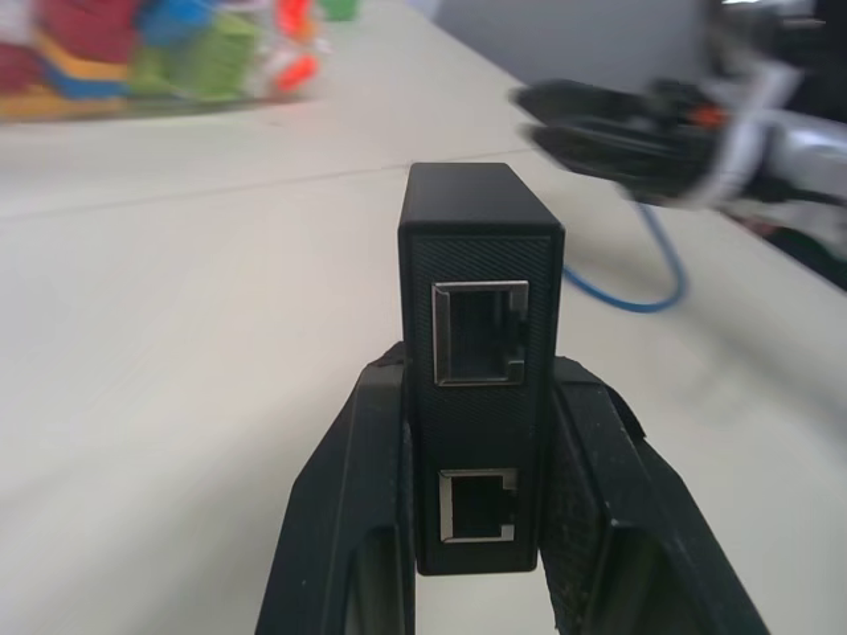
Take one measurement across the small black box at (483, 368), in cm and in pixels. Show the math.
Actual size ~ 2.0 cm
Edge pixels: (406, 368), (551, 368)
Size in the image = 551 - 406 = 145 px
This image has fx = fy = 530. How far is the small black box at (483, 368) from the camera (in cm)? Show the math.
Depth = focal length * actual size / size in the image = 530 * 2.0 / 145 = 7.3 cm
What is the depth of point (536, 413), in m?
0.073
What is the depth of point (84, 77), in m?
0.262
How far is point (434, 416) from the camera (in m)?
0.073
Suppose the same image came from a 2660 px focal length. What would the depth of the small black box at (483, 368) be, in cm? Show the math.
Depth = focal length * actual size / size in the image = 2660 * 2.0 / 145 = 36.7 cm
